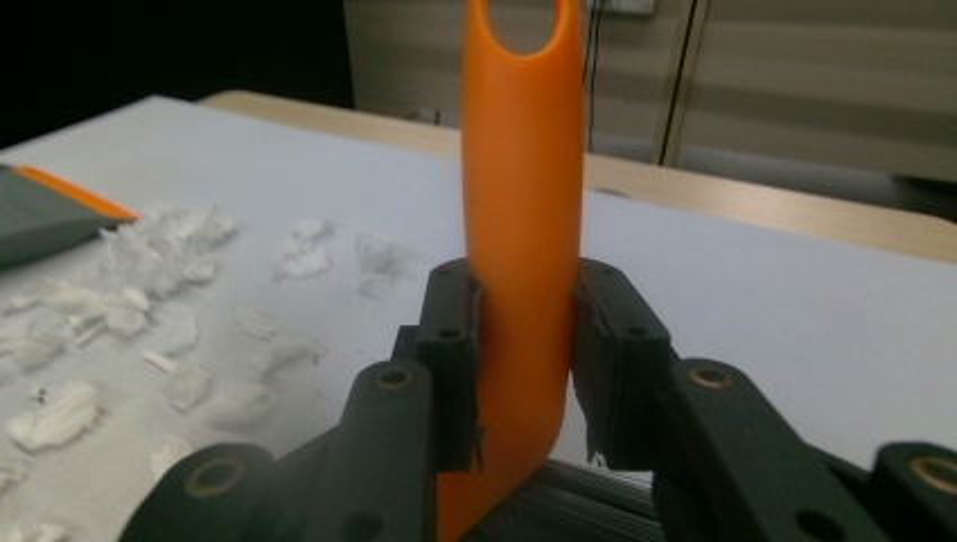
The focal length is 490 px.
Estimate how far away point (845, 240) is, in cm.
34.0
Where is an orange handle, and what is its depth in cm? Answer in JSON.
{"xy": [522, 89], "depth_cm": 8.6}
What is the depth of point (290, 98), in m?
1.246
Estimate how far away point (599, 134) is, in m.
1.450
